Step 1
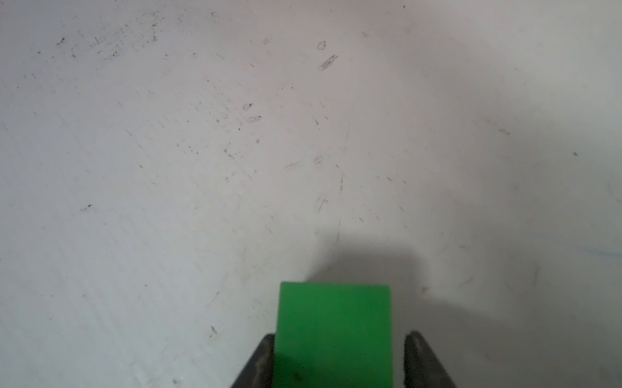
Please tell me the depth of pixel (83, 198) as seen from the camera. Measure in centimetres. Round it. 14 cm
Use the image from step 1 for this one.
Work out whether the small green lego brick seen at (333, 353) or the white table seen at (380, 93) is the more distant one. the white table
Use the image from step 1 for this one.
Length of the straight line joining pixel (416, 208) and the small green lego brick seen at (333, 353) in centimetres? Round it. 6 cm
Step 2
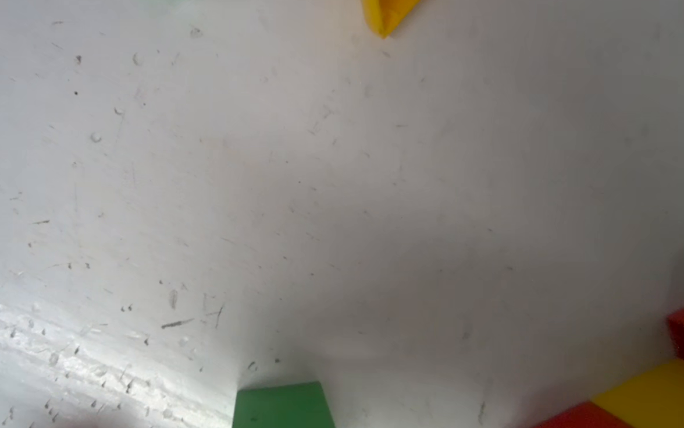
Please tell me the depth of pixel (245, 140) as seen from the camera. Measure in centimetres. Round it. 14 cm
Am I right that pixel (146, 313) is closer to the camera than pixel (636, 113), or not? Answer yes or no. yes
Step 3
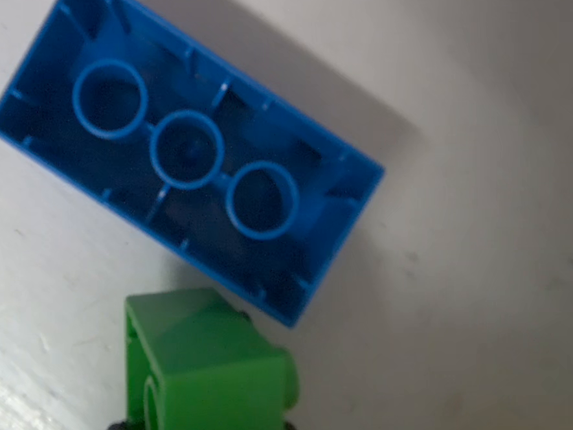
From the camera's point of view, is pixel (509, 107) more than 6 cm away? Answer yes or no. yes
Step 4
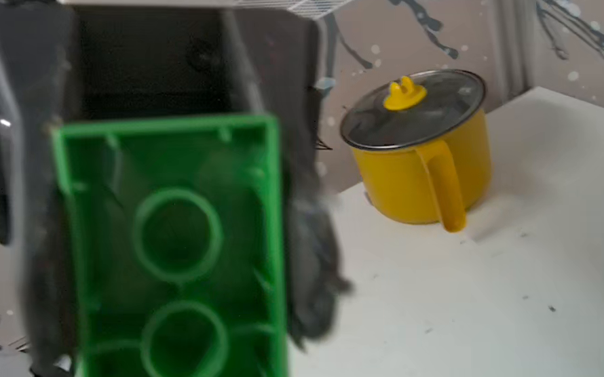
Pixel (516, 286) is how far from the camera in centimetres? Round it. 50 cm
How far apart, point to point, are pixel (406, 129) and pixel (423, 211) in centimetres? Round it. 10 cm
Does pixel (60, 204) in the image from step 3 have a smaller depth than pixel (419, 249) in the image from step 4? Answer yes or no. yes
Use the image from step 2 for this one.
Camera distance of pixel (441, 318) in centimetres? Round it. 15 cm
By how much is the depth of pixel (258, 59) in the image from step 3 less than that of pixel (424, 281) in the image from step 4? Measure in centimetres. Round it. 45 cm
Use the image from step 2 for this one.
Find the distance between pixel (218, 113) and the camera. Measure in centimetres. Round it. 14 cm
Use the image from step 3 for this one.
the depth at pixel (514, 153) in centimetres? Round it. 11 cm
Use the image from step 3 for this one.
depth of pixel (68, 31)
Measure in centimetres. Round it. 7 cm
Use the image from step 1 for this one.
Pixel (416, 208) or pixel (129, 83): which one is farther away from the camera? pixel (129, 83)
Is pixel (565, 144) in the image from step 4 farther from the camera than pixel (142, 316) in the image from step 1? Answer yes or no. yes
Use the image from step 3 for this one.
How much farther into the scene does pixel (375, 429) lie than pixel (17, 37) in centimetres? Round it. 3 cm
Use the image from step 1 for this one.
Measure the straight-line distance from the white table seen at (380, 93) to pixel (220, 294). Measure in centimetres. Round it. 11 cm
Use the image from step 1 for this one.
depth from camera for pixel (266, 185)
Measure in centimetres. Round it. 13 cm
